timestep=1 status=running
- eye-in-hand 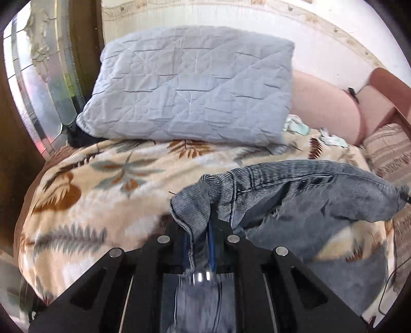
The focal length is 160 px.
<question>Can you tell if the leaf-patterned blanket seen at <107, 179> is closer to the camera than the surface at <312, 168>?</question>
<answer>No.</answer>
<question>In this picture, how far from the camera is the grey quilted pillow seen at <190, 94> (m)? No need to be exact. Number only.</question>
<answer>0.34</answer>
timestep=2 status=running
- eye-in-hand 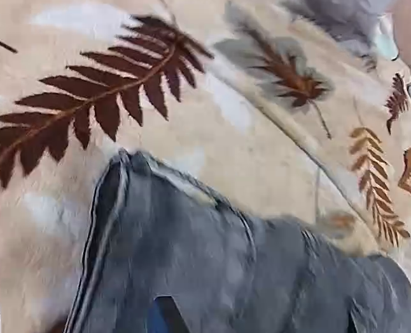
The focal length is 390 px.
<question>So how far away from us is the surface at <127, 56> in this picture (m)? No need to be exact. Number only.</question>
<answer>0.22</answer>
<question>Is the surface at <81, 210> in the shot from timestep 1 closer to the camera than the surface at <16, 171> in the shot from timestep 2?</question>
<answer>No.</answer>
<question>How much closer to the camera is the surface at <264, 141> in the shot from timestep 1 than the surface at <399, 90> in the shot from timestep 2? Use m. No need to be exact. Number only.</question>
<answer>0.28</answer>
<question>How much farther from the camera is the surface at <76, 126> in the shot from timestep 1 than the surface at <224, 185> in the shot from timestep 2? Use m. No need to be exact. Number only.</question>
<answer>0.13</answer>
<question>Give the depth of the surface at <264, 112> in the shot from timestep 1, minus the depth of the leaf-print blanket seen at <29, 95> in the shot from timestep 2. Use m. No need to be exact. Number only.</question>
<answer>0.19</answer>
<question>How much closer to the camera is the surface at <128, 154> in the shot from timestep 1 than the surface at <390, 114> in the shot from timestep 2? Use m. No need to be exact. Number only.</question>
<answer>0.20</answer>
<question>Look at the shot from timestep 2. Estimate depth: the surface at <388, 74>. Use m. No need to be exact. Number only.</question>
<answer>0.64</answer>
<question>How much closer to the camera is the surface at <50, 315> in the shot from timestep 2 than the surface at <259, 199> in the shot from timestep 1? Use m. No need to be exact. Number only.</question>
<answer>0.02</answer>
